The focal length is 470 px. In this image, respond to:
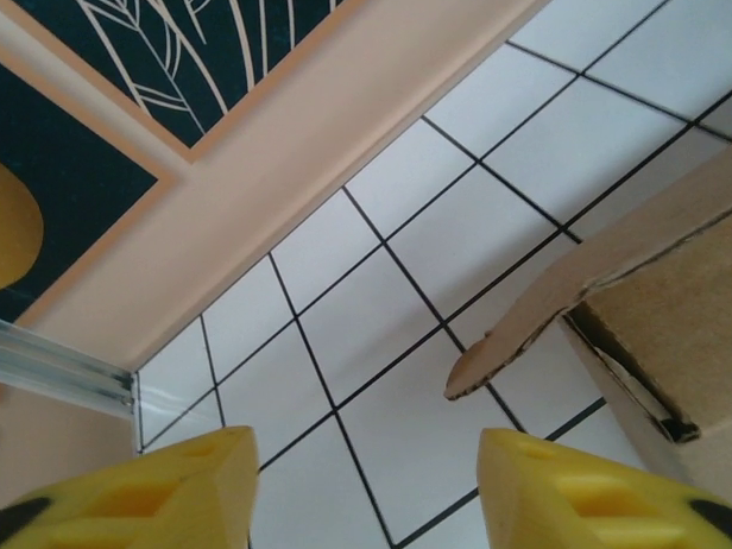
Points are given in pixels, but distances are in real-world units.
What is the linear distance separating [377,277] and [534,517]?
12.30 inches

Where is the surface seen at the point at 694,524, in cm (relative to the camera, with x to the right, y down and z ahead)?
(4.2, 3.2, 5.9)

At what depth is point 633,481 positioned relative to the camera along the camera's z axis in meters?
0.070

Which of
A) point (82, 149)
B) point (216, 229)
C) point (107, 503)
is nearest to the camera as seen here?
point (107, 503)

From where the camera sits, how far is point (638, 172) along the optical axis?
29.7cm

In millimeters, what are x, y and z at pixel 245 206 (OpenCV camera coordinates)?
(-124, -70, 481)

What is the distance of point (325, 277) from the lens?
411 mm

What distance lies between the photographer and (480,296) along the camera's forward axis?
316mm

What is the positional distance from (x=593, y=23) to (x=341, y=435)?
1.240ft

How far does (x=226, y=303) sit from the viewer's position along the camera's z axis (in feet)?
1.559

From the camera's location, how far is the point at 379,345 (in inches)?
13.49

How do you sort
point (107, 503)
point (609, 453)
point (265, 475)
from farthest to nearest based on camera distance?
1. point (265, 475)
2. point (609, 453)
3. point (107, 503)

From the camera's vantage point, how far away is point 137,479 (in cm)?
7.0

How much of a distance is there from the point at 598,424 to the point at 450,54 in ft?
1.205

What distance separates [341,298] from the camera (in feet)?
1.272

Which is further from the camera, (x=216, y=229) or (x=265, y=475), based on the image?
(x=216, y=229)

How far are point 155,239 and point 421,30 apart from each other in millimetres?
326

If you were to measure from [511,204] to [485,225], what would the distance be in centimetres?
2.3

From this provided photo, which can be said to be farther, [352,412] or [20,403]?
[20,403]

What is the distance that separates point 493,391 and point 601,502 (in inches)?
8.39

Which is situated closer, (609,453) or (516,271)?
(609,453)

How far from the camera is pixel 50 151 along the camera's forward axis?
0.386 meters

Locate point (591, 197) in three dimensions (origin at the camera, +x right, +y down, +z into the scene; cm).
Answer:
(14.7, -5.0, 30.7)
